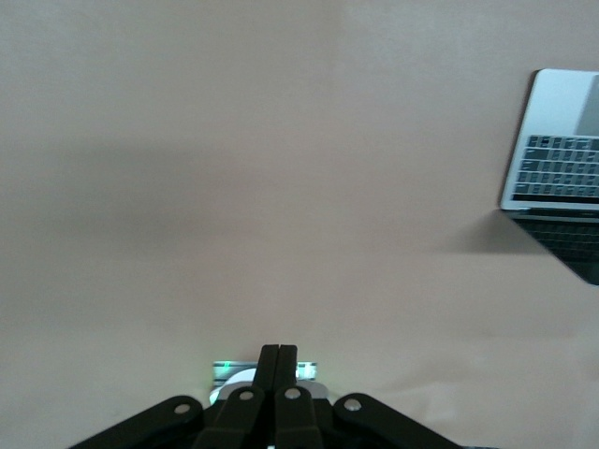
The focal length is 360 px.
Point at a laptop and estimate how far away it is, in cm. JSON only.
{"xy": [561, 191], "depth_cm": 57.9}
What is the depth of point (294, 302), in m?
0.644
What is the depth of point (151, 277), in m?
0.613
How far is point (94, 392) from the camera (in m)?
0.706
